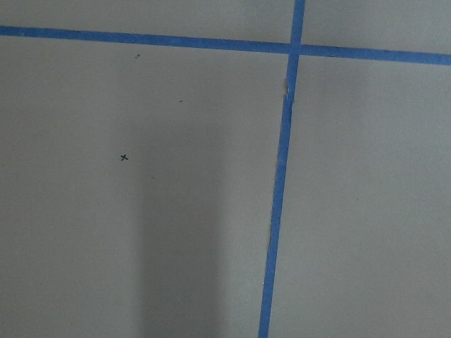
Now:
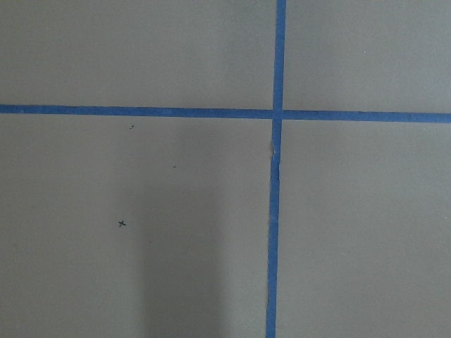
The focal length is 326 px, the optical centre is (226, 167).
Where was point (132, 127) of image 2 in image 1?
[137, 55]
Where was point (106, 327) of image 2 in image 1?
[107, 260]
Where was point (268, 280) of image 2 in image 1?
[271, 223]
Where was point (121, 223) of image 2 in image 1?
[123, 157]
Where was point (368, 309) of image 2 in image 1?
[372, 258]
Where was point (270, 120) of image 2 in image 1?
[287, 55]
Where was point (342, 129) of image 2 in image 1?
[364, 68]
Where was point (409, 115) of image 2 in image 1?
[439, 57]
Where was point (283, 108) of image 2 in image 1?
[302, 42]
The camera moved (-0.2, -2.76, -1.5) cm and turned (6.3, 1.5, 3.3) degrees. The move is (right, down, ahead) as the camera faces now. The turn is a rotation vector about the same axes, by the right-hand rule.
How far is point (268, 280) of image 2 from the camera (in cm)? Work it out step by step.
Match in image 1: (271, 223)
Lens distortion: small
Corrected for the turn = (271, 223) rotated by (-6.3, -1.5, -3.3) degrees = (268, 258)
Disparity in y = 258 - 280 = -22 px
Pixels from centre = 258 - 167 = 91 px
Depth = (focal length · move down - pixels from centre · move ahead) / disparity = (326 · (-2.76) - 91 · (-1.5)) / (-22) = (-899.76 - (-136.5)) / (-22) = -763.26 / (-22) = 34.7 cm
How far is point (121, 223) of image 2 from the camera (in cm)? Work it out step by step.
Match in image 1: (123, 157)
Lens distortion: small
Corrected for the turn = (123, 157) rotated by (-6.3, -1.5, -3.3) degrees = (114, 199)
Disparity in y = 199 - 223 = -24 px
Pixels from centre = 199 - 167 = 32 px
Depth = (focal length · move down - pixels from centre · move ahead) / disparity = (326 · (-2.76) - 32 · (-1.5)) / (-24) = (-899.76 - (-48)) / (-24) = -851.76 / (-24) = 35.5 cm
